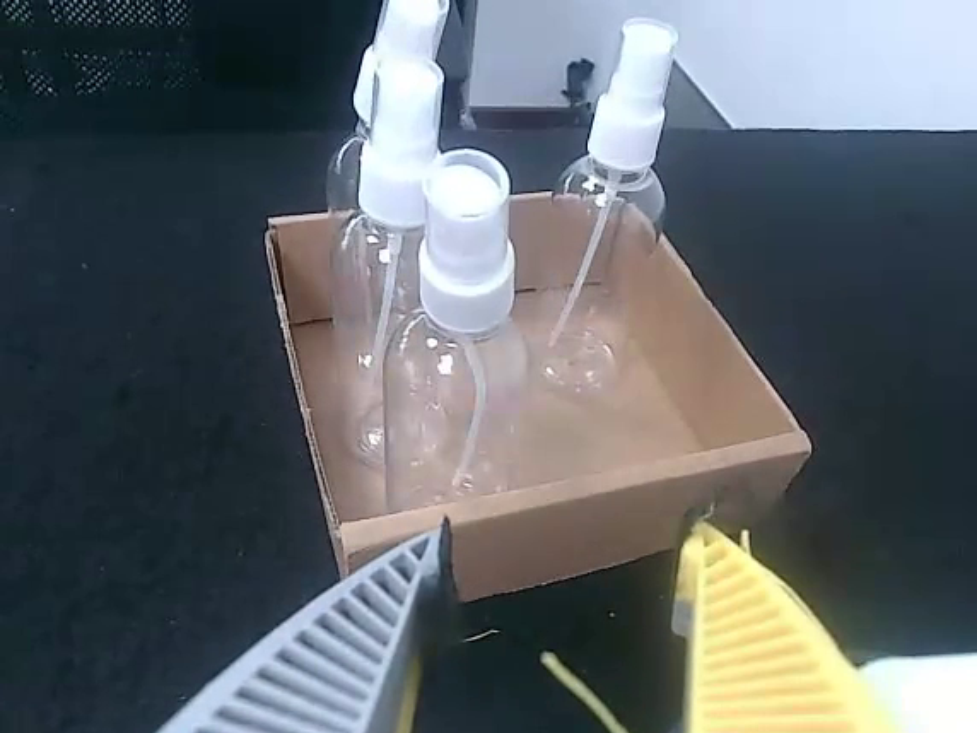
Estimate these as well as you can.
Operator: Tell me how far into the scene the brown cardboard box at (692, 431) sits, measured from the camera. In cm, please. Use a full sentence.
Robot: The brown cardboard box at (692, 431) appears at a camera distance of 31.7 centimeters.
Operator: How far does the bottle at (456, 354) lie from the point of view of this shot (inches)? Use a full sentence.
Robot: In this image, the depth of the bottle at (456, 354) is roughly 7.9 inches.
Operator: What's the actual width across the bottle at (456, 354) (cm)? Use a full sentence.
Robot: The real width of the bottle at (456, 354) is roughly 3.4 centimeters.
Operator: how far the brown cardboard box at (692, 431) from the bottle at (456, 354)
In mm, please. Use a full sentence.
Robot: As the crow flies, the brown cardboard box at (692, 431) to the bottle at (456, 354) is 147 millimeters.
